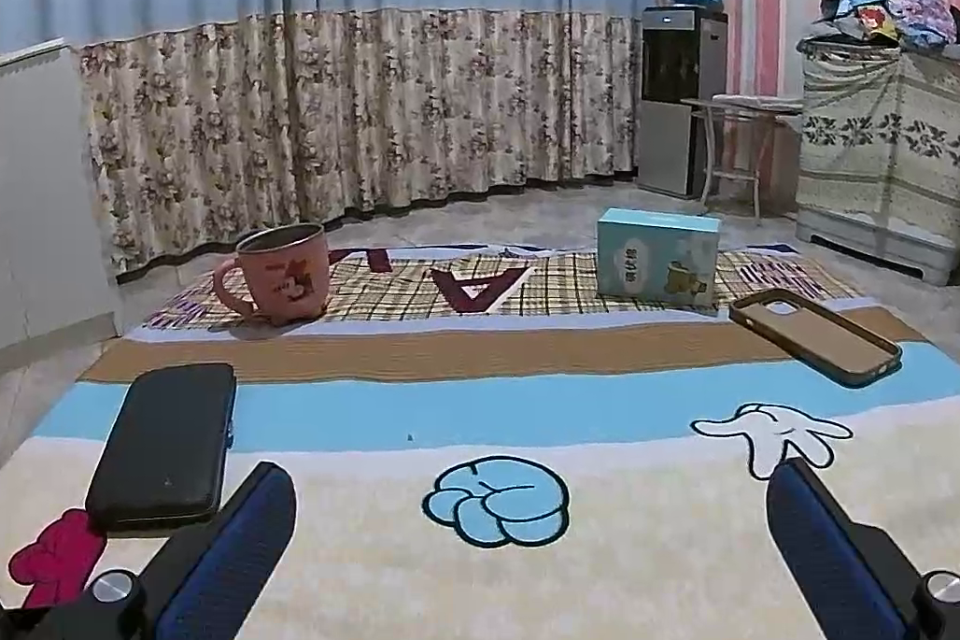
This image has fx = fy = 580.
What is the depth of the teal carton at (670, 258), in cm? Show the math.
Real size ≈ 10.6 cm
Edges: (598, 251), (715, 263)
Apparent size = sqrt((715 - 598)^2 + (263 - 251)^2) = 118 px
Distance from the camera = focal length * real size / apparent size = 580 * 10.6 / 118 = 52.1 cm
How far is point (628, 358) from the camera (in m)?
0.416
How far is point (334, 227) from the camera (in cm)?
252.3
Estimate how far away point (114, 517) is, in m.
0.228
